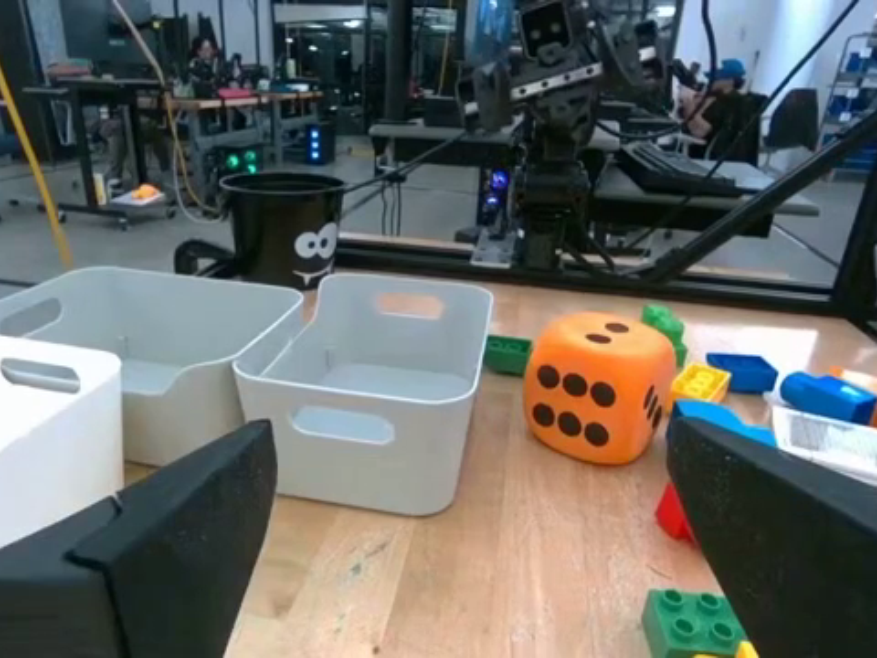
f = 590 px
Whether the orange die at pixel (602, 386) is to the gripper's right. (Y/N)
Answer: Y
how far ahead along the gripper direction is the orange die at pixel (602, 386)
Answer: roughly 24.6 cm
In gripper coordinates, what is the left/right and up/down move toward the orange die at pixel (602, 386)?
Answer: 10.8 cm right; 10.4 cm down
